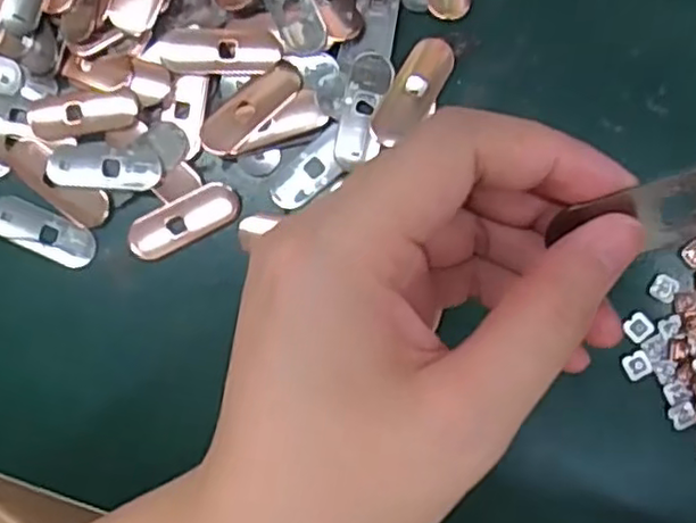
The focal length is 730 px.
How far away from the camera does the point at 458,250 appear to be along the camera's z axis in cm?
17.8

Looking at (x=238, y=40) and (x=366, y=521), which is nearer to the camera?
(x=366, y=521)

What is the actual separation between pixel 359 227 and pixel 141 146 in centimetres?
20.1

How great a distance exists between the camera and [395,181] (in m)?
0.142

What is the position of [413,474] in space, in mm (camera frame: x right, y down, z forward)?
(13, 41, 142)

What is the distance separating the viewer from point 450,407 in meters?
0.142

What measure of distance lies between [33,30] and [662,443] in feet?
1.047

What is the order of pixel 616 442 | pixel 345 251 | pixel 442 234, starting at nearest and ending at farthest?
pixel 345 251, pixel 442 234, pixel 616 442

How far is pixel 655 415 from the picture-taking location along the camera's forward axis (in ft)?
0.985

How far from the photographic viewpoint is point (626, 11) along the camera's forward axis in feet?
1.004

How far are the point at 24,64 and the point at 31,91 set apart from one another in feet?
0.039

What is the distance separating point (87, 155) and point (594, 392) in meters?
0.239

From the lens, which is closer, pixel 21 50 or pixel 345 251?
pixel 345 251

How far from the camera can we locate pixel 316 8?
309 millimetres

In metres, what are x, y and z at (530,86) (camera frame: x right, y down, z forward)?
(0.077, -0.074, 0.308)

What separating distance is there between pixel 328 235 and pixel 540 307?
0.153 ft

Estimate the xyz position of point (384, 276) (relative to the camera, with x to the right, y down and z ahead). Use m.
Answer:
(0.007, 0.003, 0.141)

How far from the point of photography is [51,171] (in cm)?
31.9

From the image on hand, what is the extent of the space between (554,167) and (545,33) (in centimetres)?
17.9

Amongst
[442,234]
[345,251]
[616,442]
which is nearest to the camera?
[345,251]

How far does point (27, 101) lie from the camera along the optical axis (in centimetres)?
32.4

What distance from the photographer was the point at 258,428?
6.08 inches

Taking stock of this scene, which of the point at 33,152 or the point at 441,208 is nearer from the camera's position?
the point at 441,208
